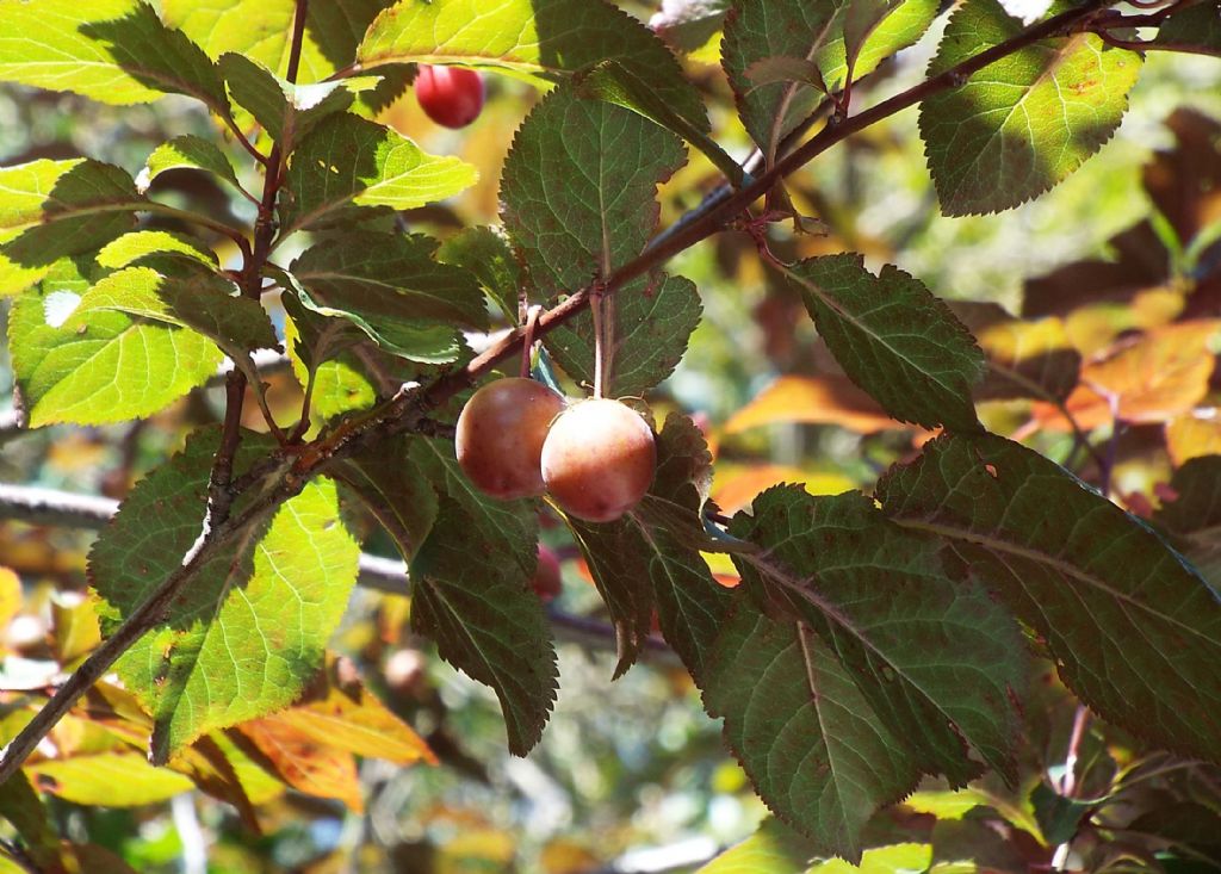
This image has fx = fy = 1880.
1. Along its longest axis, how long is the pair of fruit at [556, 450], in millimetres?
The overall length of the pair of fruit at [556, 450] works out to 38 mm.
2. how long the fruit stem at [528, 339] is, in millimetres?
The maximum extent of the fruit stem at [528, 339] is roughly 15 mm.
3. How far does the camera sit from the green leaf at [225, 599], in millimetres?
From the lens, the green leaf at [225, 599] is about 423 mm away.
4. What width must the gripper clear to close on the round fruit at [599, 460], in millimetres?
For the round fruit at [599, 460], the width is 23 mm.
